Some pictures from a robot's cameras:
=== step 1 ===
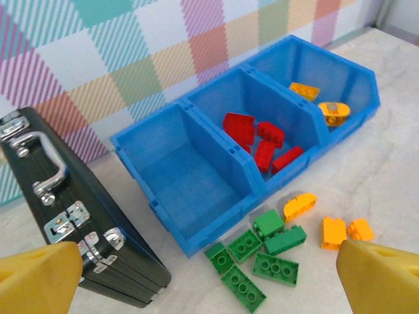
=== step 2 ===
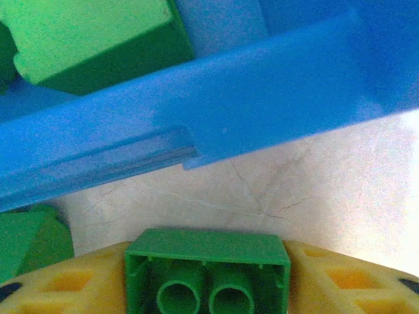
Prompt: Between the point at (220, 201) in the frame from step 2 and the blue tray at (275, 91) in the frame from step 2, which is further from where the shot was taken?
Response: point at (220, 201) in the frame from step 2

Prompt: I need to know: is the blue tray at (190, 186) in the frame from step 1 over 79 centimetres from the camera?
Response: No.

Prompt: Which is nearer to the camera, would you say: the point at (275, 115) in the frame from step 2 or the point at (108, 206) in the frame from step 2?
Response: point at (275, 115) in the frame from step 2

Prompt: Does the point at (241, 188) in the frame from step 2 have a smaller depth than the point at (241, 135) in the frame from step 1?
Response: Yes.

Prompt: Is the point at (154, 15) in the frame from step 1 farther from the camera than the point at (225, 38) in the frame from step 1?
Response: No.

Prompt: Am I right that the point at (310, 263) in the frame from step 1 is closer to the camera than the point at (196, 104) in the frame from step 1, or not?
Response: Yes.

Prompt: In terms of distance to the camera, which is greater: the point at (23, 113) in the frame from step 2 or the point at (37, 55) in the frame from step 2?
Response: point at (23, 113) in the frame from step 2

